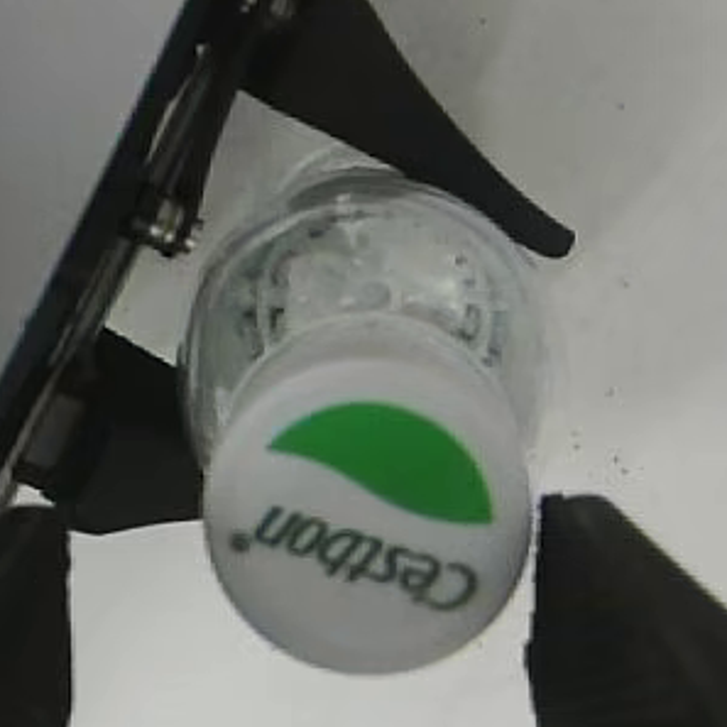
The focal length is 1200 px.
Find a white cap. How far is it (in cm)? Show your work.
Pixel: (368, 510)
Edges: (208, 542), (531, 485)
Apparent size = sqrt((531 - 208)^2 + (542 - 485)^2) = 328 px
Real size ≈ 3.1 cm
Depth = focal length * real size / apparent size = 1200 * 3.1 / 328 = 11.3 cm
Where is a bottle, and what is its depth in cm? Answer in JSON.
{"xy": [363, 356], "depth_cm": 11.3}
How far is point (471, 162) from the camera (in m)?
0.209
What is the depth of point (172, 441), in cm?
20.7
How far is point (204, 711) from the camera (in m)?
0.306
